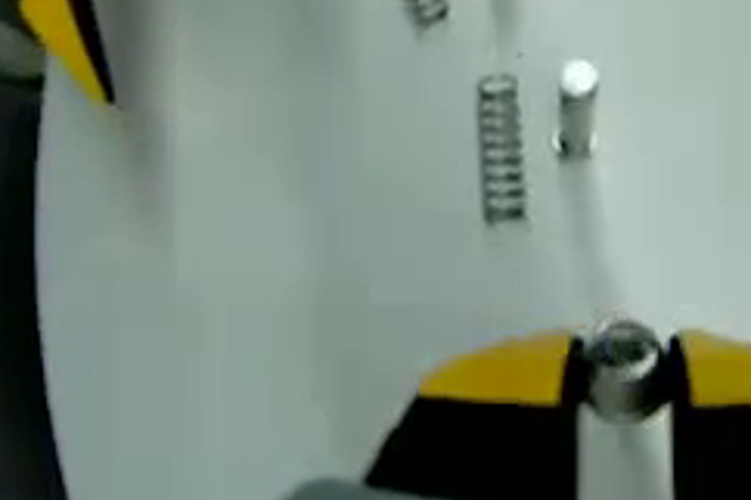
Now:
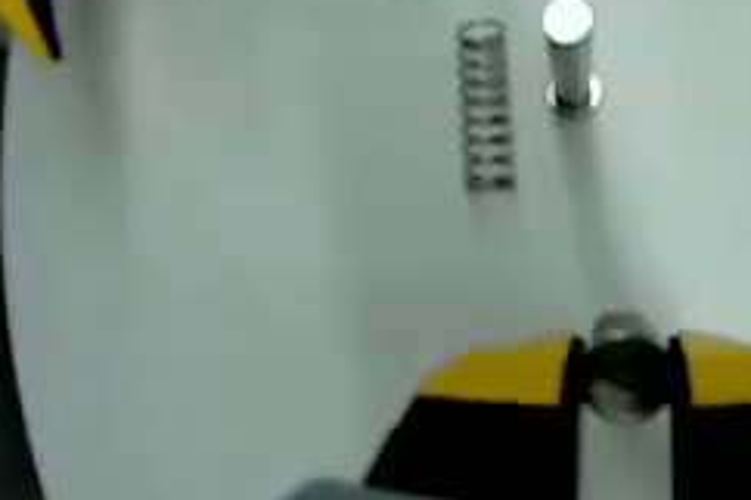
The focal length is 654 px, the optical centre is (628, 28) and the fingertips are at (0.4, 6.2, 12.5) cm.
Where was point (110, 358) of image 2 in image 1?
[136, 367]
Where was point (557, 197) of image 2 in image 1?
[561, 227]
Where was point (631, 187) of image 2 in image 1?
[626, 220]
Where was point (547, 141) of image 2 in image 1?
[553, 179]
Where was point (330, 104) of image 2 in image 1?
[360, 144]
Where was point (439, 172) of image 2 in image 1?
[456, 204]
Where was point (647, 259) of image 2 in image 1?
[643, 283]
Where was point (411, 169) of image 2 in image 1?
[428, 202]
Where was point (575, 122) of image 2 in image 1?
[577, 166]
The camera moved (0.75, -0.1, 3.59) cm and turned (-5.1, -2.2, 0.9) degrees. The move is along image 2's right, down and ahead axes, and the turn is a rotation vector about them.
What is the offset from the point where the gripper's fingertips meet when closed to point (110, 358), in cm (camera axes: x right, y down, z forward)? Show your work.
Match in image 1: (136, 367)
Lens distortion: too large to triangulate
Depth ~ 15.4 cm
Right of the camera ~ -18.3 cm
Down from the camera ~ 11.7 cm
Offset = (right, down, depth) - fingertips = (-18.3, 11.7, 15.4) - (0.4, 6.2, 12.5) = (-18.7, 5.5, 2.9) cm
Between the fingers? no
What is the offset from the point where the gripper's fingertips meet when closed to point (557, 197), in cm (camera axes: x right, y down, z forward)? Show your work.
Match in image 1: (561, 227)
Lens distortion: small
With the camera's turn undone = (561, 227) rotated by (5.1, 2.2, -0.9) degrees = (590, 165)
Parallax in x = 590 - 557 = 33 px
Pixels from centre = 590 - 628 = -38 px
Depth = (focal length * move right - pixels from centre * move ahead) / parallax = (654 * 0.75 - (-38) * 3.59) / 33 = (490.5 - (-136.42)) / 33 = 626.92 / 33 = 19.0 cm
Right of the camera = (x - centre x) * depth / focal length = (557 - 628) * 19.0 / 654 = -2.1 cm
Down from the camera = (y - centre y) * depth / focal length = (197 - 28) * 19.0 / 654 = 4.9 cm
Offset = (right, down, depth) - fingertips = (-2.1, 4.9, 19.0) - (0.4, 6.2, 12.5) = (-2.5, -1.3, 6.5) cm
Between the fingers? no
